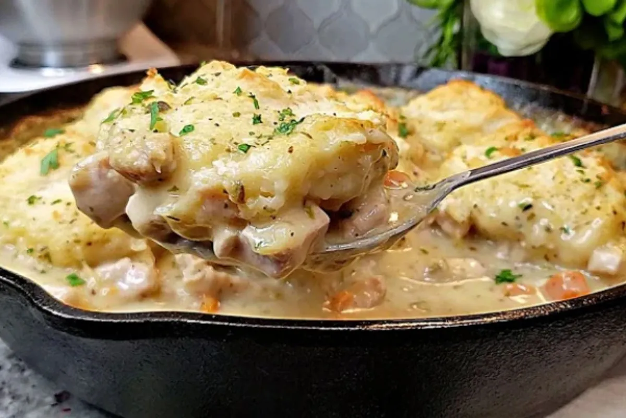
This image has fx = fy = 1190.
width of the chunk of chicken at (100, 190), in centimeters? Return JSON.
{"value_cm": 1.9}
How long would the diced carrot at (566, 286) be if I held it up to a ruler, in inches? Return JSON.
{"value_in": 0.6}
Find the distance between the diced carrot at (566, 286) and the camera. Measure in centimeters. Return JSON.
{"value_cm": 40.0}
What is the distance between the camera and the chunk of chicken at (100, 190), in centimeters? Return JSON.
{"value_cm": 33.8}
